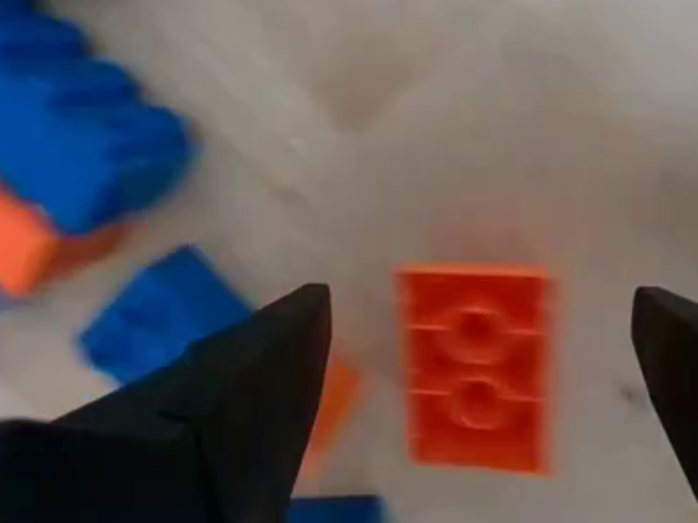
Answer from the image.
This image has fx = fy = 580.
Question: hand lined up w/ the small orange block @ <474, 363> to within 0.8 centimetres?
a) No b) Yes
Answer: a)

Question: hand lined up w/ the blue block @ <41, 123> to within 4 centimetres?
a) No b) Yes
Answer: a)

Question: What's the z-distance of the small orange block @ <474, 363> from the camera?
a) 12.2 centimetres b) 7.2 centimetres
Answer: a)

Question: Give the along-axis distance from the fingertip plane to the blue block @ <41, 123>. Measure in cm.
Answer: 1.9 centimetres

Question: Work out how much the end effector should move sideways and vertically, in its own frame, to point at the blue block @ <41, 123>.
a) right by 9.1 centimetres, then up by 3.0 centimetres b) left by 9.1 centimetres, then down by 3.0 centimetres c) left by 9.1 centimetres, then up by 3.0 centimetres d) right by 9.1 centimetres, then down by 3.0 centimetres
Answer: c)

